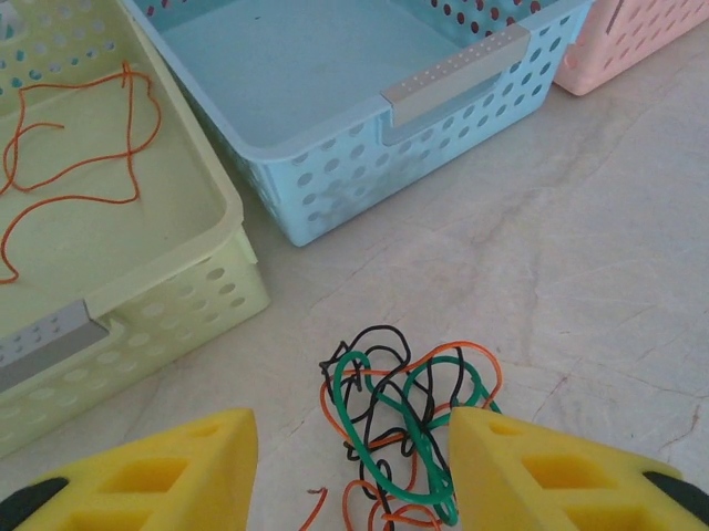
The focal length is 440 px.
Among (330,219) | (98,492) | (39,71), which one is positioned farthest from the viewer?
(39,71)

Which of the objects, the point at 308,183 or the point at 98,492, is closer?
the point at 98,492

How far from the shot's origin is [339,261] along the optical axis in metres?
0.245

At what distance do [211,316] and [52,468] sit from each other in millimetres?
103

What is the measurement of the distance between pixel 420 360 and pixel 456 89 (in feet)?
0.413

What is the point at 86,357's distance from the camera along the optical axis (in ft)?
0.585

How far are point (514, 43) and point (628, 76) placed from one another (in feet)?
0.510

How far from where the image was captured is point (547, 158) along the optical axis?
267 millimetres

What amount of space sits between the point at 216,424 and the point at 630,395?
19.2cm

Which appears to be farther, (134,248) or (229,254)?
(134,248)

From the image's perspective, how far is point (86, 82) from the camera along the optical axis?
1.140 feet

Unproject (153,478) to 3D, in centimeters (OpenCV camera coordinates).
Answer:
(-3.2, 3.5, 7.1)

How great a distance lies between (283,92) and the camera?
1.039ft

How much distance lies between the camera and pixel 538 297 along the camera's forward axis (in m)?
0.222

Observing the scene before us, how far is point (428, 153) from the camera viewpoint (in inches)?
9.70

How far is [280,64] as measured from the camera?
0.334m

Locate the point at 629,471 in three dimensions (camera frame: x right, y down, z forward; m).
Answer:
(0.041, 0.030, 0.063)
